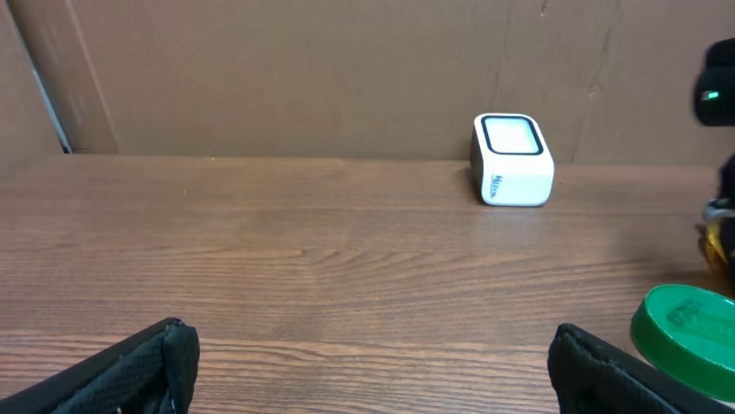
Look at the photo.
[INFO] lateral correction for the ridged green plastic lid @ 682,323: right
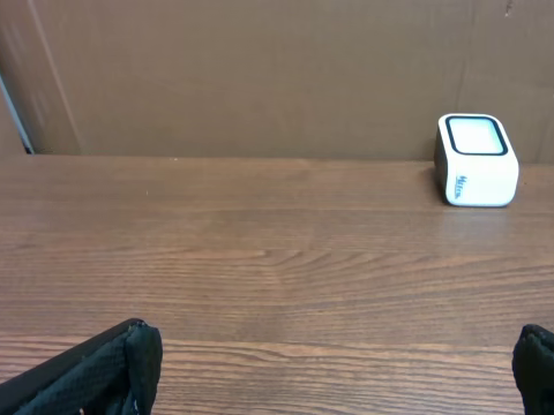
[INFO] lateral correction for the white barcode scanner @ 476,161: right
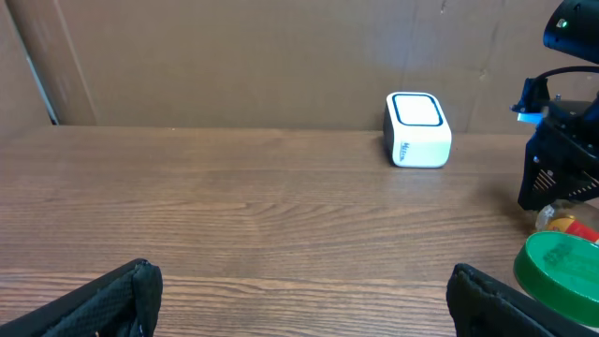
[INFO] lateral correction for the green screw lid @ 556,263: right
